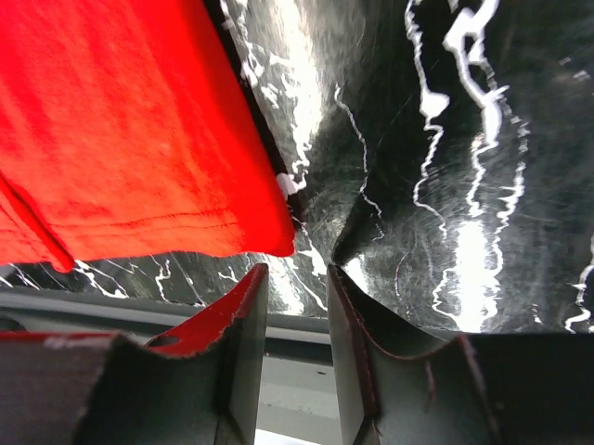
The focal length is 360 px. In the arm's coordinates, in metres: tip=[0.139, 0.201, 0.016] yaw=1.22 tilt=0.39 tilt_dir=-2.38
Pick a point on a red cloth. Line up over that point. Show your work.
Red cloth: pixel (133, 155)
Where the gripper would land: (303, 258)
Offset right in the image ~ -0.067 m
Offset up in the image ~ 0.041 m
Image right, in the arm's axes = (cos(yaw), sin(yaw)) = (cos(1.22), sin(1.22)) = (0.344, 0.939)
Image up, in the arm's axes = (-sin(yaw), cos(yaw)) = (-0.939, 0.344)
Move = offset right * image right + offset up * image up = -0.067 * (0.344, 0.939) + 0.041 * (-0.939, 0.344) = (-0.062, -0.049) m
Target = tip + move = (0.139, 0.201) + (-0.062, -0.049) = (0.077, 0.152) m
Distance to move = sqrt((-0.062)**2 + (-0.049)**2) = 0.079 m
Lined up before the move (within 0.02 m)? 0.079 >= 0.02, so no
